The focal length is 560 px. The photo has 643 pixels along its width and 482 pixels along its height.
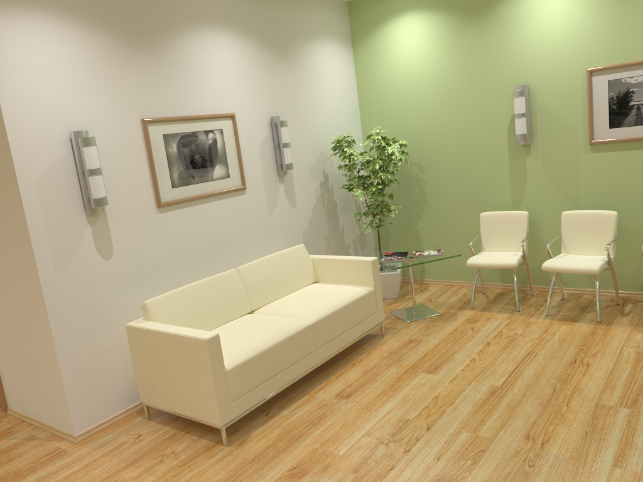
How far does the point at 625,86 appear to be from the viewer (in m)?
4.99

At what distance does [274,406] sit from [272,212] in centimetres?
206

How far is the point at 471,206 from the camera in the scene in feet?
20.1

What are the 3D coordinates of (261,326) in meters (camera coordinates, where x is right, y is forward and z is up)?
(-0.46, 4.25, -0.65)

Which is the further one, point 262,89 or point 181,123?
point 262,89

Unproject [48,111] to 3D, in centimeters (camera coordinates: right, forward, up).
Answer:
(-182, 371, 86)

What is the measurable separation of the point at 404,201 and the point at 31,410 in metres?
4.33

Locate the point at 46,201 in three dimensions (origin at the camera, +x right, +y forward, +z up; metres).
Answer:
(-1.83, 3.70, 0.27)

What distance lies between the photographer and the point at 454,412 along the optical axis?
366cm

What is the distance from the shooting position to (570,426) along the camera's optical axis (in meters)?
3.33

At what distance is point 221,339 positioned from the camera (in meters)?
4.06

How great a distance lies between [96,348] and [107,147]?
4.76 ft

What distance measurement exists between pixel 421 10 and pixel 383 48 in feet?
1.92

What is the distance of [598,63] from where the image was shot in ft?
16.6

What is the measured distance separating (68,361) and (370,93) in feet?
14.4

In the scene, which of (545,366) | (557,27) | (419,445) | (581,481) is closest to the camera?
(581,481)

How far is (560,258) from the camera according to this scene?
16.9 feet

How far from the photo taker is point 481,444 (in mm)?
3268

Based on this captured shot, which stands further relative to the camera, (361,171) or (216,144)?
(361,171)

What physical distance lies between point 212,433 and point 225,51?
3.22 meters

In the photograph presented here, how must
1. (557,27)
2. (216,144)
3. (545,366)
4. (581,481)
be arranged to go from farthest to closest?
(557,27), (216,144), (545,366), (581,481)

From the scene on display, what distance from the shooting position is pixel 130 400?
424 cm

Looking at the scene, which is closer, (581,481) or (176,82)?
(581,481)
